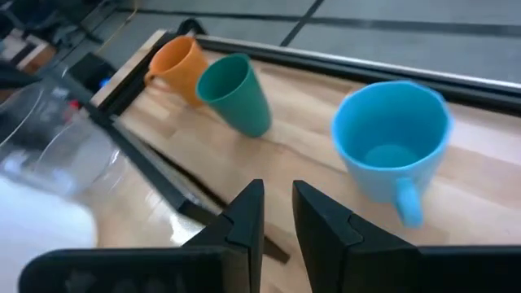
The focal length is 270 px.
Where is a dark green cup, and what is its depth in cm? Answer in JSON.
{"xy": [241, 104], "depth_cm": 32.5}
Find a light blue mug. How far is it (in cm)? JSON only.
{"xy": [391, 126], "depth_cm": 26.3}
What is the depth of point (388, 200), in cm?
25.5
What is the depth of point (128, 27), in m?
3.585
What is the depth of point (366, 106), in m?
0.248
